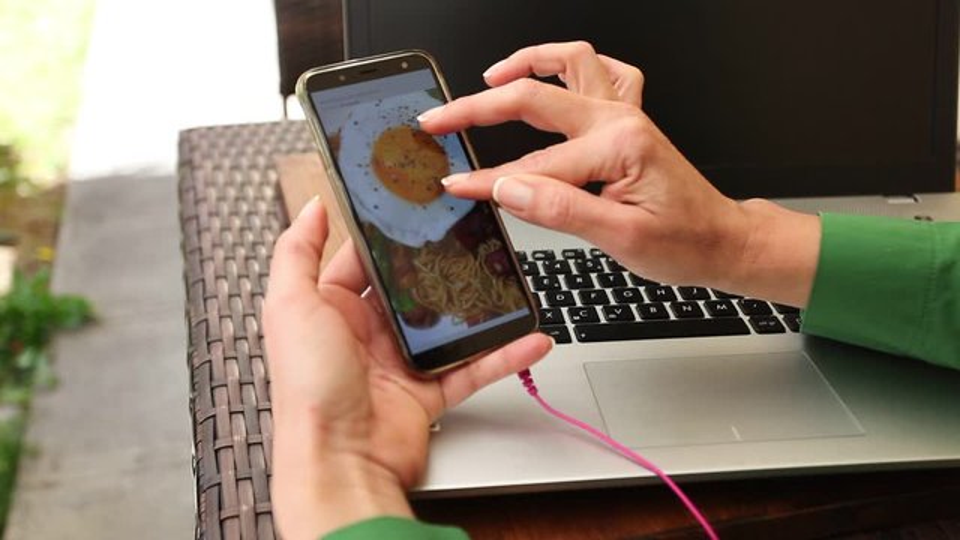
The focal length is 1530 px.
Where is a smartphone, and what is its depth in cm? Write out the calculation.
Location: (414, 210)
Endpoints: (348, 63), (480, 351)
Size in pixels = sqrt((480 - 348)^2 + (351 - 63)^2) = 317 px
Physical size ≈ 14.9 cm
Distance from the camera = focal length * physical size / size in pixels = 1530 * 14.9 / 317 = 71.9 cm
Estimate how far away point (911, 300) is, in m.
0.741
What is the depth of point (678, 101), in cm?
90.1
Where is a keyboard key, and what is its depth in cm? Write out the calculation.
Location: (660, 329)
Endpoints: (573, 333), (746, 326)
Size in pixels = sqrt((746 - 573)^2 + (333 - 326)^2) = 173 px
Physical size ≈ 8.9 cm
Distance from the camera = focal length * physical size / size in pixels = 1530 * 8.9 / 173 = 78.7 cm
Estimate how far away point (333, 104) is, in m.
0.715
